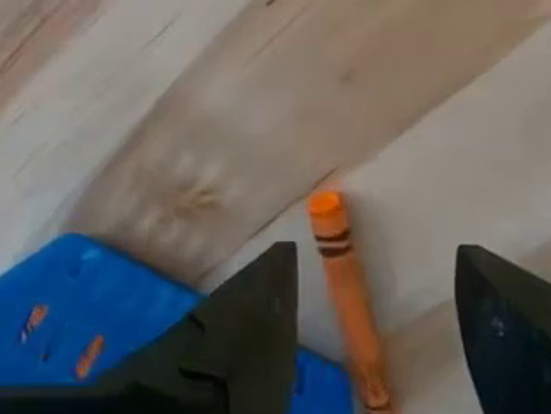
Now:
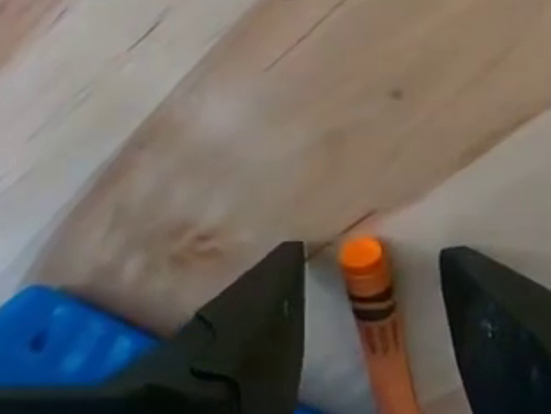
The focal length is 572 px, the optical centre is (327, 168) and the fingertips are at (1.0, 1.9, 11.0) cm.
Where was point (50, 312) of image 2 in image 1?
[80, 256]
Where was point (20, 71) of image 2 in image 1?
[64, 61]
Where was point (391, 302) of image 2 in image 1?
[348, 241]
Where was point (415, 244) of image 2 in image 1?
[365, 193]
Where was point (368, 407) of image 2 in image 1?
[337, 339]
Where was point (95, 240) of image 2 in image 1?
[118, 196]
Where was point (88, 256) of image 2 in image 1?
[113, 209]
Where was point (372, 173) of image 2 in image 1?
[332, 139]
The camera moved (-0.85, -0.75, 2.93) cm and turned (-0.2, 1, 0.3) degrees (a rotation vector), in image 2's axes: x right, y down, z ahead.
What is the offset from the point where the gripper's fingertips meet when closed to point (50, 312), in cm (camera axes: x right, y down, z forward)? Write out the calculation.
Match in image 1: (80, 256)
Lens distortion: small
Corrected for the turn = (80, 256) rotated by (0.2, -1, -0.3) degrees = (69, 256)
Disparity in y = 256 - 312 = -56 px
Pixels from centre = 256 - 168 = 88 px
Depth = (focal length · move down - pixels from centre · move ahead) / disparity = (572 · (-0.75) - 88 · 2.93) / (-56) = (-429 - 257.84) / (-56) = -686.84 / (-56) = 12.3 cm
Right of the camera = (x - centre x) · depth / focal length = (50 - 327) · 12.3 / 572 = -6.0 cm
Down from the camera = (y - centre y) · depth / focal length = (312 - 168) · 12.3 / 572 = 3.1 cm
Offset = (right, down, depth) - fingertips = (-6.0, 3.1, 12.3) - (1.0, 1.9, 11.0) = (-7.0, 1.2, 1.3) cm
Between the fingers? no
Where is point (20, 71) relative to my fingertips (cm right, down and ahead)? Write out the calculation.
Match in image 1: (64, 61)
Lens distortion: small
Corrected for the turn = (64, 61) rotated by (0.2, -1, -0.3) degrees = (51, 59)
Disparity in x = 51 - 20 = 31 px
Pixels from centre = 51 - 327 = -276 px
Depth = (focal length · move right - pixels from centre · move ahead) / disparity = (572 · (-0.85) - (-276) · 2.93) / 31 = (-486.2 - (-808.68)) / 31 = 322.48 / 31 = 10.4 cm
Right of the camera = (x - centre x) · depth / focal length = (20 - 327) · 10.4 / 572 = -5.6 cm
Down from the camera = (y - centre y) · depth / focal length = (71 - 168) · 10.4 / 572 = -1.8 cm
Offset = (right, down, depth) - fingertips = (-5.6, -1.8, 10.4) - (1.0, 1.9, 11.0) = (-6.6, -3.7, -0.6) cm
Between the fingers? no
